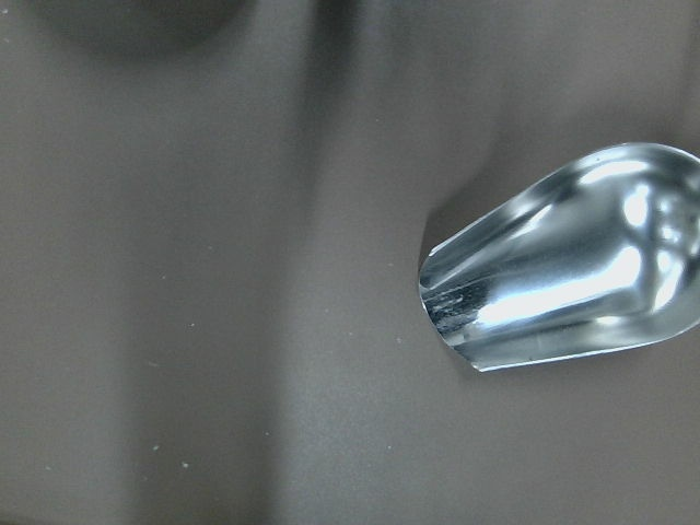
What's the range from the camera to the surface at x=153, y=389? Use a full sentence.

The surface at x=153, y=389 has a depth from the camera of 0.285 m.

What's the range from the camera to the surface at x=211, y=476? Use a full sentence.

The surface at x=211, y=476 has a depth from the camera of 0.292 m.

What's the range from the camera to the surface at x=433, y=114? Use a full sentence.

The surface at x=433, y=114 has a depth from the camera of 0.265 m.

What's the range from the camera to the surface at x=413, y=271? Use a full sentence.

The surface at x=413, y=271 has a depth from the camera of 0.276 m.

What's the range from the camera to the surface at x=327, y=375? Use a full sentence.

The surface at x=327, y=375 has a depth from the camera of 0.284 m.

